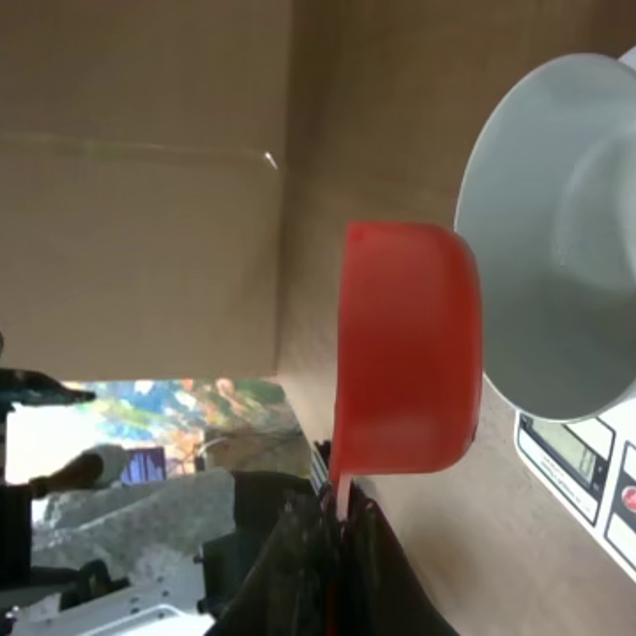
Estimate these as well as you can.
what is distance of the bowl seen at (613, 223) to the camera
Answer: 0.220 meters, roughly.
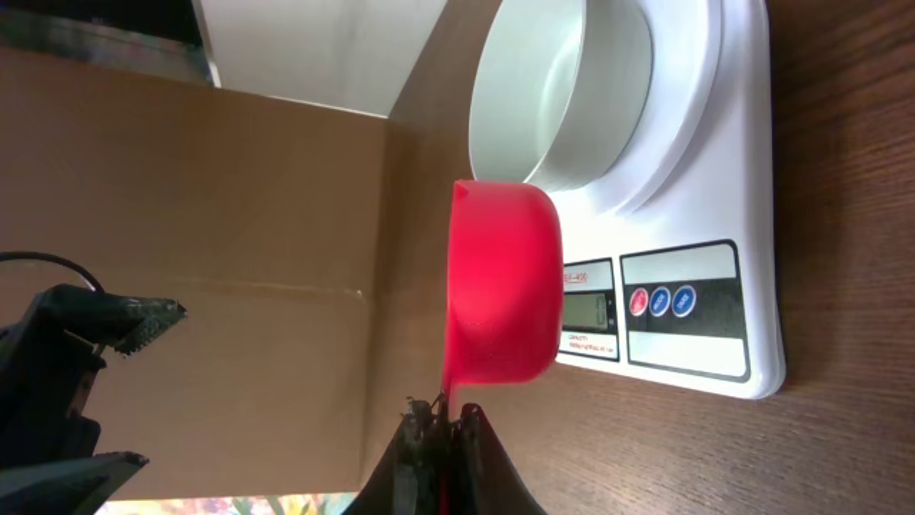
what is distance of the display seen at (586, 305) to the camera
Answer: 0.269 meters, roughly.
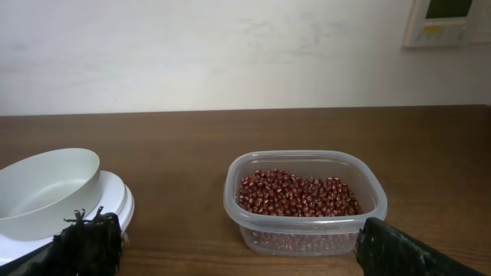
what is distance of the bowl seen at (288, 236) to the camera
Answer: 0.240 meters, roughly.
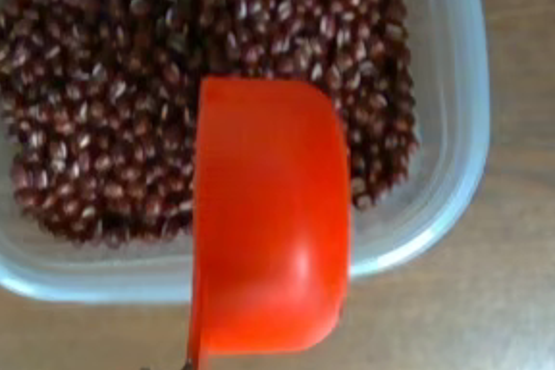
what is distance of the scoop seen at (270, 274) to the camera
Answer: 0.106 meters, roughly.
